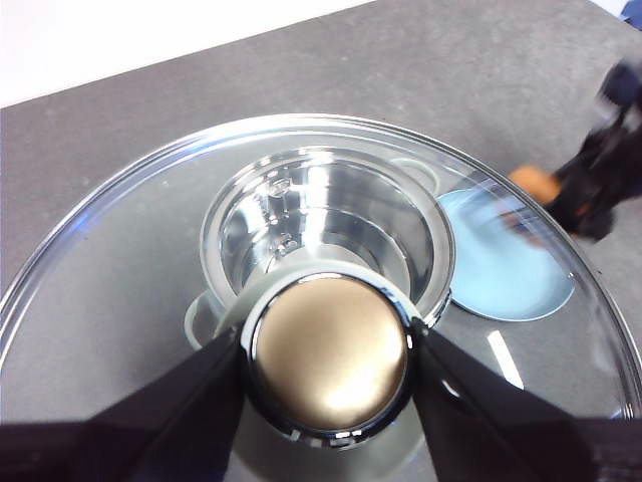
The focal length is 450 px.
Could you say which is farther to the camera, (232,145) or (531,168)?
(531,168)

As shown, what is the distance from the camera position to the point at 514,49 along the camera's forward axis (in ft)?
2.798

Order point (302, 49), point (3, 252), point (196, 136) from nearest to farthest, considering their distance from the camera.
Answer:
point (196, 136), point (3, 252), point (302, 49)

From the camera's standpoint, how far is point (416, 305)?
0.401 metres

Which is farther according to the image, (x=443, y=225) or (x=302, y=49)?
(x=302, y=49)

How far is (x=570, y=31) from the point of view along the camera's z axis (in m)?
0.896

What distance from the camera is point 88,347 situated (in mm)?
498

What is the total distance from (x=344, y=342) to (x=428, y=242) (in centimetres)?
37.1

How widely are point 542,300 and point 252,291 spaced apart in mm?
515

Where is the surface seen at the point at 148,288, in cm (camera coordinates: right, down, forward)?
(-21.3, 5.6, 54.1)

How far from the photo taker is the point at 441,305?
1.324ft

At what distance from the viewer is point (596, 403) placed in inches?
19.30

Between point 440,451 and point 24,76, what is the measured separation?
2.698 feet

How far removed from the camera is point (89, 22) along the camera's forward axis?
0.676 metres

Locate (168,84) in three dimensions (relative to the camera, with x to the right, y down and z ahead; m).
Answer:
(-0.264, -0.258, 0.753)

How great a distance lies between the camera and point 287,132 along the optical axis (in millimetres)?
224

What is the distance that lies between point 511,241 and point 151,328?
0.457m
